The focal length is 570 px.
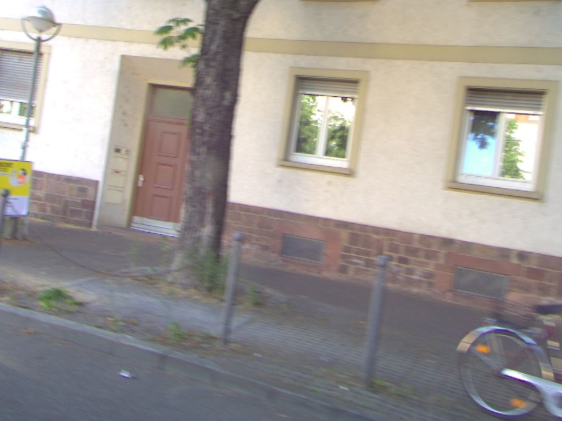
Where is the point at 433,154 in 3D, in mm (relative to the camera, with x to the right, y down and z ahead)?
(2527, -897, 9432)

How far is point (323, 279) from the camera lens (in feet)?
32.1

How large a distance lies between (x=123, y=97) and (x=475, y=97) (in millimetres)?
6835

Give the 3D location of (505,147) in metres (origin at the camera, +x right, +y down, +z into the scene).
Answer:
(3.60, -0.98, 9.14)

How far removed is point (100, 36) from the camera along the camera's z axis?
1158 centimetres

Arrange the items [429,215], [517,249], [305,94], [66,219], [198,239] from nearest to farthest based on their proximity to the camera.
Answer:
[198,239]
[517,249]
[429,215]
[305,94]
[66,219]

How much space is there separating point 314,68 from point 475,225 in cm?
385

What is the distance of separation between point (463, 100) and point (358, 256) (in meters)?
3.05

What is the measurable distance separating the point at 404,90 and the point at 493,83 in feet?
4.59

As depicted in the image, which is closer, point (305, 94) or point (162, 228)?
point (305, 94)

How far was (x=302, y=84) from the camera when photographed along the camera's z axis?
10489 mm

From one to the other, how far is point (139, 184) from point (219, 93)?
19.0 feet

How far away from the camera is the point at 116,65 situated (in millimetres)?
11447

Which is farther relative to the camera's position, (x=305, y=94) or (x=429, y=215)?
(x=305, y=94)

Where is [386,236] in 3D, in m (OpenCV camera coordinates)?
(1.77, 0.42, 9.63)

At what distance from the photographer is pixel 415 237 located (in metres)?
9.45

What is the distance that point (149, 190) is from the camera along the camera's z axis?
39.6 ft

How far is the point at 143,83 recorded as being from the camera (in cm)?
1190

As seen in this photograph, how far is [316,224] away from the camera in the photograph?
10.1 meters

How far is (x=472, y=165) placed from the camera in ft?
31.7

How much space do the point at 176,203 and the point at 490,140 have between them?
625 cm

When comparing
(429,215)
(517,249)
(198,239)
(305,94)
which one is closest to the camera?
(198,239)

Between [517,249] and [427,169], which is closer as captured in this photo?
[517,249]
